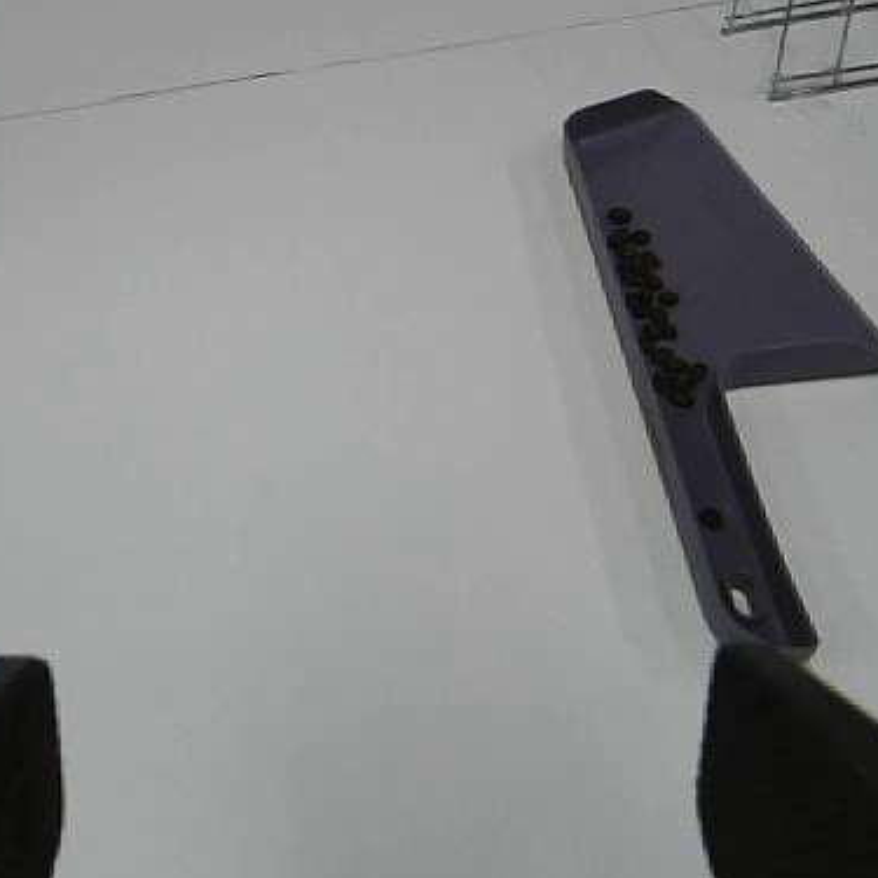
Measured along the approach axis, the fingertips are short of the dustpan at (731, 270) by 0.402 m.
The distance separating the beans from the fingertips is 0.407 m.
The TCP must translate sideways to align with the dustpan, by 0.164 m right.
